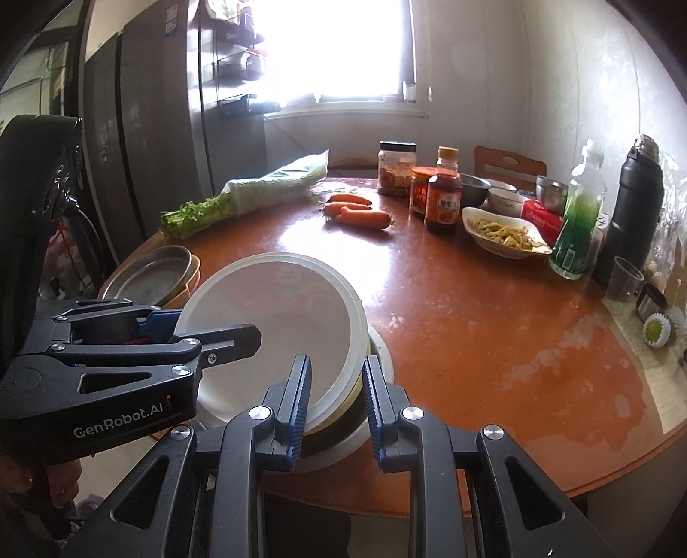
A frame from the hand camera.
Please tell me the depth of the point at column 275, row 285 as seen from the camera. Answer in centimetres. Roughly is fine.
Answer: 17 cm
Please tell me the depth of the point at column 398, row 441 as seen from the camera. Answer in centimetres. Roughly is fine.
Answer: 7 cm
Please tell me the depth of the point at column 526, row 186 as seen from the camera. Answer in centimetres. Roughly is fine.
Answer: 101 cm
